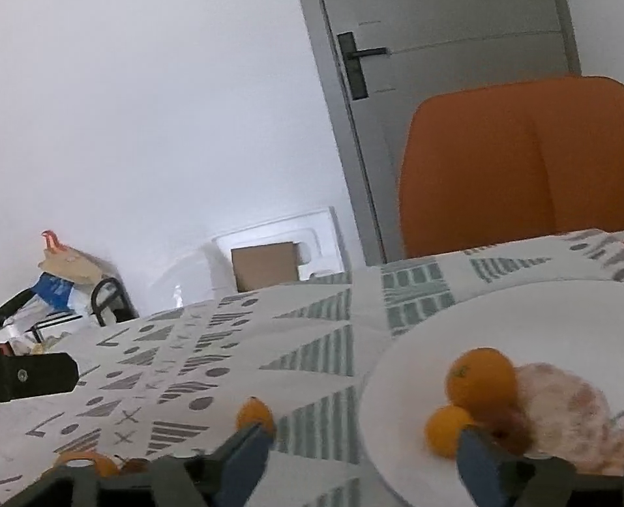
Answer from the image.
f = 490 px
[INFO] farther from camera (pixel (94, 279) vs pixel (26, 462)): pixel (94, 279)
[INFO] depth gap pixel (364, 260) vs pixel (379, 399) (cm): 154
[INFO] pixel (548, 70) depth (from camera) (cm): 146
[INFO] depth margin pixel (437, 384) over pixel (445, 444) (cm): 5
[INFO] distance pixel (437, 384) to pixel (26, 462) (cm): 33
